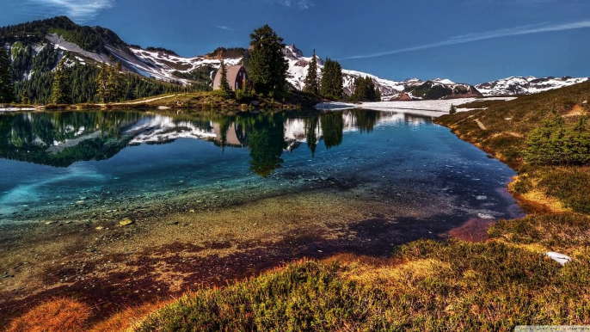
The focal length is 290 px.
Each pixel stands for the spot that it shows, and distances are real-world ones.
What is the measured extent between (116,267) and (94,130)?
45481 mm

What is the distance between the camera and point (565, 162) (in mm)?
21484

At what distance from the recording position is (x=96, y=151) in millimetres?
29359

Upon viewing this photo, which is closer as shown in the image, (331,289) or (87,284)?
(331,289)

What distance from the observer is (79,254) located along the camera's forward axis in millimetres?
10289

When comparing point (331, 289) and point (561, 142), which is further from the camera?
point (561, 142)

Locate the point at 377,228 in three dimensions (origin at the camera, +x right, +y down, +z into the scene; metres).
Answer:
(3.62, 2.75, 12.96)

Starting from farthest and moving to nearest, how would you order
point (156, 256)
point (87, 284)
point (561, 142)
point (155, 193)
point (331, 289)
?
point (561, 142) → point (155, 193) → point (156, 256) → point (87, 284) → point (331, 289)

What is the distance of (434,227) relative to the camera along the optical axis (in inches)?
517

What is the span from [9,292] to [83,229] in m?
4.10

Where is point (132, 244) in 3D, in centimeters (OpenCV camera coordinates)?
(-611, 295, 1103)

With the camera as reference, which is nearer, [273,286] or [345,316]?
[345,316]

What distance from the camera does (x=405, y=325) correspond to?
18.7ft

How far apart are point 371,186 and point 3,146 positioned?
3737cm

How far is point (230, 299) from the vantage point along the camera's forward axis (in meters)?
6.53

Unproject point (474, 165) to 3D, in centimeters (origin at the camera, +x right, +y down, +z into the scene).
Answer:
(1572, -4, 2578)

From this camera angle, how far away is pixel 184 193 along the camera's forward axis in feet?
57.1

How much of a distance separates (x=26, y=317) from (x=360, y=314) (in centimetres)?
819

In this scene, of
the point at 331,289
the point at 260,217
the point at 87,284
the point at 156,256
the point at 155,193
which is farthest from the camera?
the point at 155,193

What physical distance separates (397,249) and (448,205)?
690 centimetres

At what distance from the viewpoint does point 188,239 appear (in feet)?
37.9

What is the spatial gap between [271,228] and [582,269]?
9990 millimetres

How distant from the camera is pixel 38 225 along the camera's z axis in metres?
12.4
